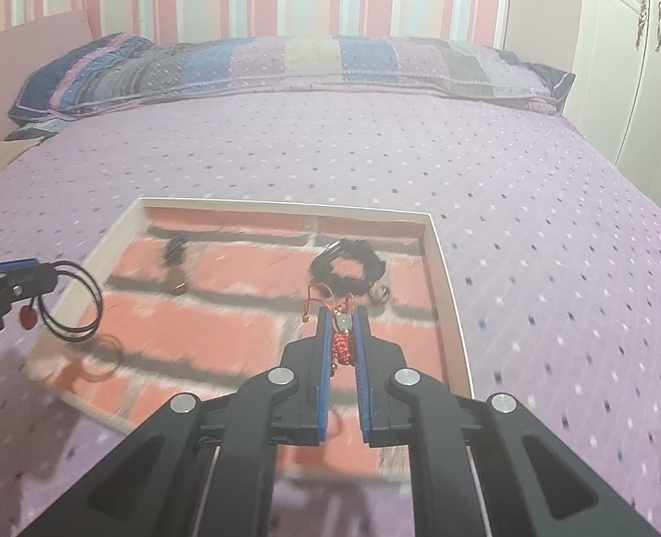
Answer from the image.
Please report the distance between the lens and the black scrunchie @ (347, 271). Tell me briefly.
Somewhere near 11.4 in.

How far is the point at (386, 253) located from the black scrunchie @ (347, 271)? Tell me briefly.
Close to 1.9 in.

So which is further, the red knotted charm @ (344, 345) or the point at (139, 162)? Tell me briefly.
The point at (139, 162) is farther.

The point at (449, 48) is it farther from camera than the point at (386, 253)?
Yes

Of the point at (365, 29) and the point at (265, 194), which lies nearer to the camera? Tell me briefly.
That would be the point at (265, 194).

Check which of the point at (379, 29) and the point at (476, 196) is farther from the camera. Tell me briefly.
The point at (379, 29), I'd say.

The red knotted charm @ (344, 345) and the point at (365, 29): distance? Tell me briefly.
I'd say 60.4 in.

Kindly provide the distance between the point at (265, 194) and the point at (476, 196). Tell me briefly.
Looks like 11.1 in.

